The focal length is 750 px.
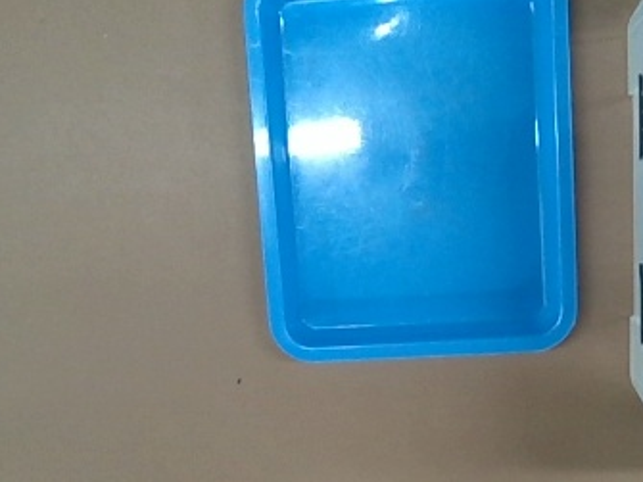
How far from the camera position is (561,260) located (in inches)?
24.03

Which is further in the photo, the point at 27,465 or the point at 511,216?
the point at 27,465

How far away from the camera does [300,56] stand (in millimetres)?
658

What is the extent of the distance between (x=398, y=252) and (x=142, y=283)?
232 mm

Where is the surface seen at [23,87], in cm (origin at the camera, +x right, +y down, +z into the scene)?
(-25.8, -13.2, 69.6)

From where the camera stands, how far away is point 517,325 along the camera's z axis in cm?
63.3

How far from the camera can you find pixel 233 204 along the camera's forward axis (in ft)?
2.212

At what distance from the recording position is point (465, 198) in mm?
643

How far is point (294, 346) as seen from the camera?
64.9 cm

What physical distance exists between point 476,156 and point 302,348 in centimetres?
22.4

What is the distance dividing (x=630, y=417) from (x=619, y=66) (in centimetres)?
30.7

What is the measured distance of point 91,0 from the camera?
0.682 meters

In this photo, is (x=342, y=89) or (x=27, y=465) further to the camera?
(x=27, y=465)

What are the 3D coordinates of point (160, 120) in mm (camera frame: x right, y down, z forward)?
(-138, -104, 680)

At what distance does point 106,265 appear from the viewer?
69.5cm

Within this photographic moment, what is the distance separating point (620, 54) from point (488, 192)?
159 mm

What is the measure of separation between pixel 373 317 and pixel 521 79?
24.2cm

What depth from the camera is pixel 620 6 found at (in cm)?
61.4

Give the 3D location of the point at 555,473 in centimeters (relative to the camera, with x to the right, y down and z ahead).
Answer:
(21.3, 21.1, 64.4)

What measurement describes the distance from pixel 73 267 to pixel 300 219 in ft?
0.695
